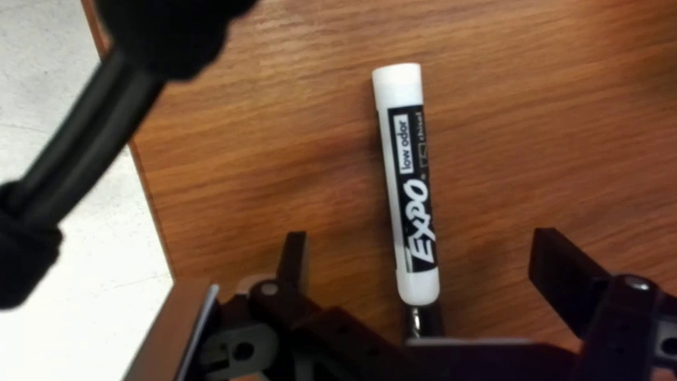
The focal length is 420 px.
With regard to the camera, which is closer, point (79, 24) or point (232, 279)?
point (232, 279)

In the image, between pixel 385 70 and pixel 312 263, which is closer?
pixel 385 70

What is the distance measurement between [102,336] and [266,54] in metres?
0.936

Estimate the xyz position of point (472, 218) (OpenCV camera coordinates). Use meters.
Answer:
(0.057, 0.012, 0.178)

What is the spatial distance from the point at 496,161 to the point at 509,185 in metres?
0.012

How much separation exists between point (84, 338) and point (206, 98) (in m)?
0.936

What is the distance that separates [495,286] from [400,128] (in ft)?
0.274

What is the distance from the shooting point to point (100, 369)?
904 mm

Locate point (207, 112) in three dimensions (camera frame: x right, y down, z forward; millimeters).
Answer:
(-51, -31, 169)

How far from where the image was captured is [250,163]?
172 mm

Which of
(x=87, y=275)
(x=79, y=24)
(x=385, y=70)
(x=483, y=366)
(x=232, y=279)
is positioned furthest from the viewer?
(x=87, y=275)

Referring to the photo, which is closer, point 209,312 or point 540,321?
point 209,312

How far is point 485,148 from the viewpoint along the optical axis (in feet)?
0.572

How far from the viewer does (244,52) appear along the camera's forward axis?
6.57 inches

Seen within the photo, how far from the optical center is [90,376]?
90.5 centimetres

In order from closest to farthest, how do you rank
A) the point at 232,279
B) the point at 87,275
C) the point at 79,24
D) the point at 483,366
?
the point at 483,366
the point at 232,279
the point at 79,24
the point at 87,275

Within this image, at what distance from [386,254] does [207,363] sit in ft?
0.294

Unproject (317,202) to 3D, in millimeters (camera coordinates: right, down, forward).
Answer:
(-9, 5, 175)

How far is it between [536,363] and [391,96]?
0.098 metres

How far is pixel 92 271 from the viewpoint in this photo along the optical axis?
87.8 centimetres

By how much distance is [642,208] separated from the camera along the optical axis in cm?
18.0

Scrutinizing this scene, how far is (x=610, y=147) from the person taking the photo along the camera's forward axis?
0.578 feet

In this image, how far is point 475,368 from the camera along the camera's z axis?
87 mm
